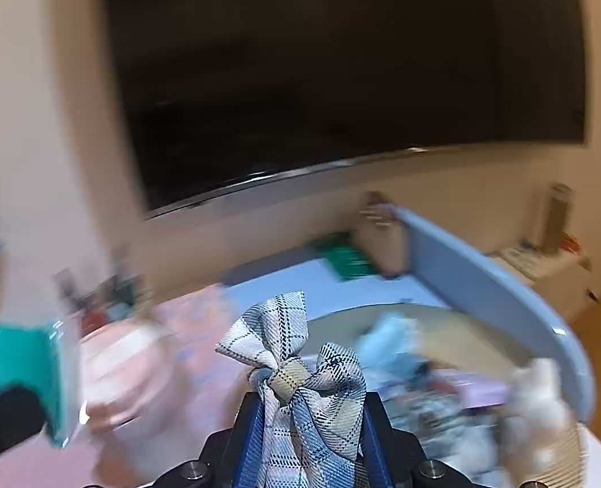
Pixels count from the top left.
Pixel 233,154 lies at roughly 398 millimeters from the camera.
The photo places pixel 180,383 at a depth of 215 millimeters.
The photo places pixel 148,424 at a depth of 178 millimeters.
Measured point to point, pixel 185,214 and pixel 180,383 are 334 millimeters apart.
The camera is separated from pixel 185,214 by 506 millimeters.
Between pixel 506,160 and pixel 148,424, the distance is 846 millimeters.
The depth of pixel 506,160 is 712 millimeters.
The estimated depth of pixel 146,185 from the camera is 374 millimeters.
